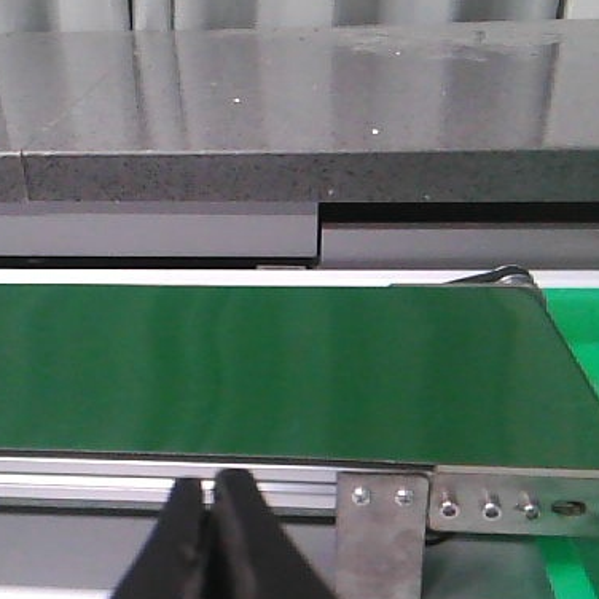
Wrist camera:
end effector approach offset of the metal bracket: 15.6 centimeters.
